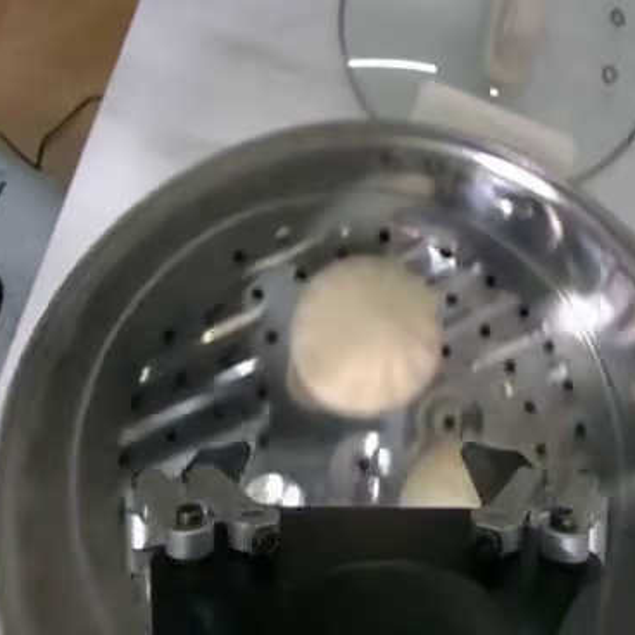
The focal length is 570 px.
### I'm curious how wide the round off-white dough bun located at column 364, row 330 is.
2.7 inches

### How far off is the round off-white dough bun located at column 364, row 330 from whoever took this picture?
9.9 inches

